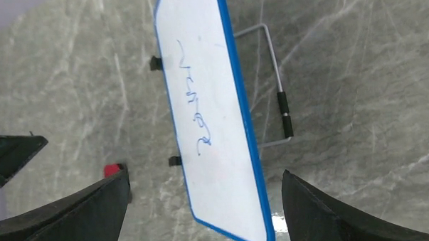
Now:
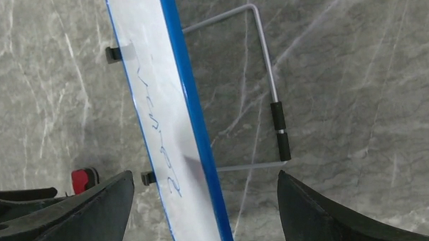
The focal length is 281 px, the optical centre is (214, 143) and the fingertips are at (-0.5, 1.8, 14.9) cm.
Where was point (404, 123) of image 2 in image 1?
[377, 101]
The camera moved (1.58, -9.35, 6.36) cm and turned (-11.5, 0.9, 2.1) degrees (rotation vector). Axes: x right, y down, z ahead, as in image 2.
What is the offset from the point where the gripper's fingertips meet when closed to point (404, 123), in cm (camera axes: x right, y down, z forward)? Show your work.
In image 1: (377, 101)
Lens distortion: small
With the camera's turn undone = (377, 101) rotated by (11.5, -0.9, -2.1) degrees = (377, 35)
Disparity in y = 35 - 123 = -88 px
Pixels from centre = 35 - 143 = -108 px
Depth = (focal length * move down - pixels from centre * move ahead) / disparity = (281 * (-9.35) - (-108) * 6.36) / (-88) = (-2627.35 - (-686.88)) / (-88) = -1940.47 / (-88) = 22.1 cm
Right of the camera: about 15.2 cm
Down from the camera: about -1.6 cm
From the fingertips = (right, down, depth) - fingertips = (15.2, -1.6, 22.1) - (-0.5, 1.8, 14.9) = (15.7, -3.4, 7.2) cm
Between the fingers? no
